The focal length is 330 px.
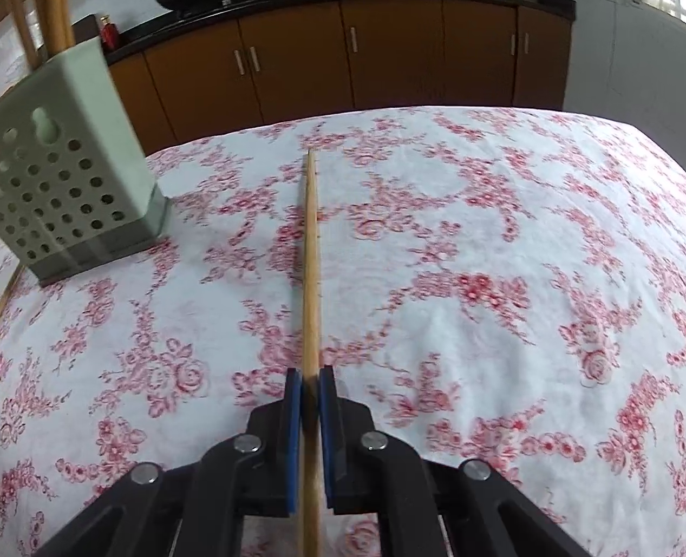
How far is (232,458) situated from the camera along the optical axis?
61 millimetres

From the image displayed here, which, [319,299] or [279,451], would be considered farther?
[319,299]

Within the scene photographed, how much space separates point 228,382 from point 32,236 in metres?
0.183

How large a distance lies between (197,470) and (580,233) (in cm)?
23.2

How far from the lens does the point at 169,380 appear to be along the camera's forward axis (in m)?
0.131

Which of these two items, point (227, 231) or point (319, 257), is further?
point (227, 231)

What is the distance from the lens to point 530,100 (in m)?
1.286

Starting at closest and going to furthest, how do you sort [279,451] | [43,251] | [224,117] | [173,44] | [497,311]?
[279,451], [497,311], [43,251], [173,44], [224,117]

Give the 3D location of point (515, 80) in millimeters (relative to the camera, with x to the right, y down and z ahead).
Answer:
(828, -928, 1207)

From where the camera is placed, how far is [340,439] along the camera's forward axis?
0.233ft

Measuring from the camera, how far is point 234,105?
44.70 inches

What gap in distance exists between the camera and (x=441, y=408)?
4.60 inches

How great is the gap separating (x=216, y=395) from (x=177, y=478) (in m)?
0.071

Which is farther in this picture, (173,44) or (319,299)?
(173,44)

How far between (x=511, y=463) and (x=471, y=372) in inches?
1.63

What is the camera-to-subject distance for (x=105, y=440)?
0.359 ft

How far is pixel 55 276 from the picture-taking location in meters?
0.184

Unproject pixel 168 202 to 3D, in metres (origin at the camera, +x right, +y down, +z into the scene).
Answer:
(-0.130, -0.059, 0.222)

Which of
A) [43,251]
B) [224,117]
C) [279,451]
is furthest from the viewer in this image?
[224,117]

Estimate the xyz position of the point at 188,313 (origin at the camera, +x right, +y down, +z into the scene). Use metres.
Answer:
(-0.078, 0.017, 0.155)

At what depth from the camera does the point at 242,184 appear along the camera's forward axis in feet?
0.754

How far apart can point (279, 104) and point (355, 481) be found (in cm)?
136.2
